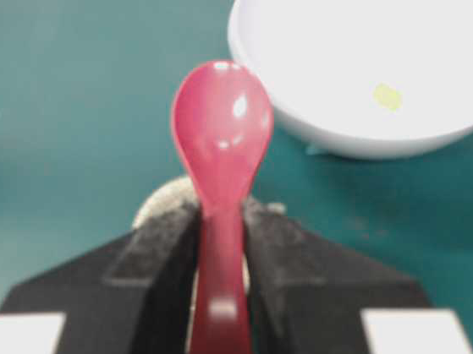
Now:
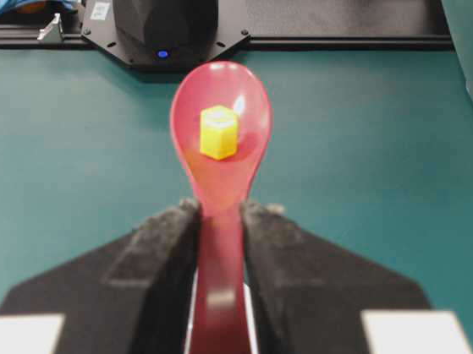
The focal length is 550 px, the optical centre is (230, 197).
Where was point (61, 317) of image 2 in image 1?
on the gripper
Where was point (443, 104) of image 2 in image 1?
out of view
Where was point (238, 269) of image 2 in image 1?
moved
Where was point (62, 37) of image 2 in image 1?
out of view
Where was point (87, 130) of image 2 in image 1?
out of view
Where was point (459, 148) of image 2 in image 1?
out of view
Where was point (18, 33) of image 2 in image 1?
out of view
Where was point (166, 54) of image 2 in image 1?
out of view
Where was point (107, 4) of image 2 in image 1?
out of view
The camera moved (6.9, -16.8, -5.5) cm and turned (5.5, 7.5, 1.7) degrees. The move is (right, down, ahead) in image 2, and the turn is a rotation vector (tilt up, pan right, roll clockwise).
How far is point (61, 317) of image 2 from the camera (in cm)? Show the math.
In image 1: it moves with the camera, so can't triangulate
Estimated depth ≈ 7.8 cm
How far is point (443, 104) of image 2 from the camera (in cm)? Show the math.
In image 1: out of view, so can't triangulate
Estimated depth ≈ 62.4 cm
